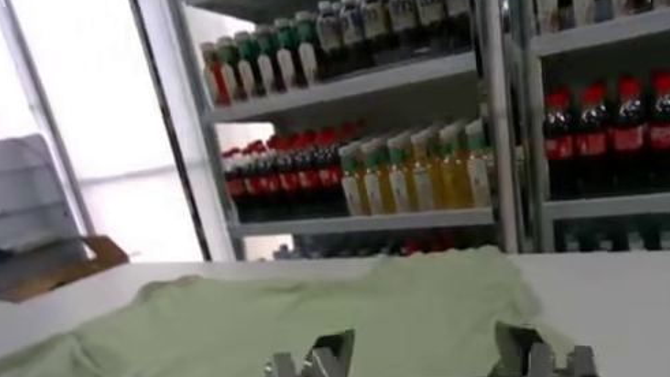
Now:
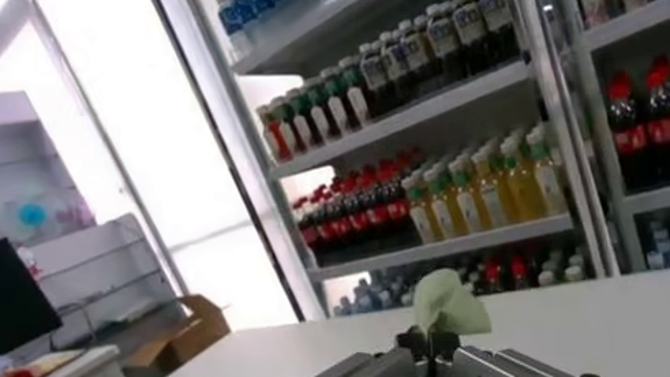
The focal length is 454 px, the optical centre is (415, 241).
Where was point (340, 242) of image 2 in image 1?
[266, 200]
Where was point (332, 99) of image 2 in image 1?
[282, 51]
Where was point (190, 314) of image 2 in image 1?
[92, 257]
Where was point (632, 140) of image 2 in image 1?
[560, 148]
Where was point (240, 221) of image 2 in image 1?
[164, 166]
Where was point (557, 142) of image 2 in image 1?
[493, 138]
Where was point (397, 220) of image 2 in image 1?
[328, 187]
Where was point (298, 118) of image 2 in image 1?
[243, 63]
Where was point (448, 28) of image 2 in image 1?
[409, 3]
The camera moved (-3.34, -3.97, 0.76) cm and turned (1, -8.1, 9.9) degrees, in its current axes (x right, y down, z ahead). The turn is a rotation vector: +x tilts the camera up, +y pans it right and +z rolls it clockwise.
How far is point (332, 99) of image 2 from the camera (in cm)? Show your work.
Same point in image 1: (282, 51)
Lens distortion: small
With the camera's turn undone = (282, 51) rotated by (-1, 8.1, -9.9) degrees = (321, 86)
Shift in y = 86 - 99 = -13 px
Pixels from centre = 86 - 241 = -155 px
Depth = (focal length · move down - pixels from centre · move ahead) / shift = (454 · (-3.97) - (-155) · 0.76) / (-13) = (-1802.38 - (-117.8)) / (-13) = -1684.58 / (-13) = 129.6 cm
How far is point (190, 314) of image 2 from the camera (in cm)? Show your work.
Same point in image 1: (92, 257)
Lens distortion: small
With the camera's turn undone = (92, 257) rotated by (-1, 8.1, -9.9) degrees = (187, 309)
Shift in y = 309 - 314 = -5 px, too small to triangulate
Depth ≈ 306.0 cm
